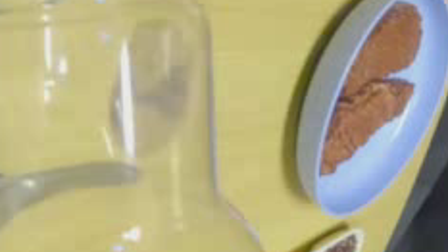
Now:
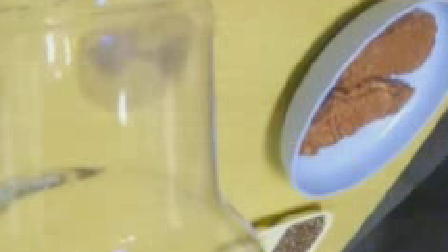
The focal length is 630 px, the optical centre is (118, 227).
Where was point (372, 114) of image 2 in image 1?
[379, 118]
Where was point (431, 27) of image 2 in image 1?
[415, 18]
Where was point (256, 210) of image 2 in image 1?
[287, 239]
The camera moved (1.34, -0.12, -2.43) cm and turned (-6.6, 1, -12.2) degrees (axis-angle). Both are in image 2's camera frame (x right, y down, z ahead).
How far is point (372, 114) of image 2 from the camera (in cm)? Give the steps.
In image 1: (379, 118)
Lens distortion: too large to triangulate
Depth by eye ≈ 47.4 cm
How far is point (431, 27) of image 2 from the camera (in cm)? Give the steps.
In image 1: (415, 18)
Lens distortion: too large to triangulate
Depth by eye ≈ 42.2 cm
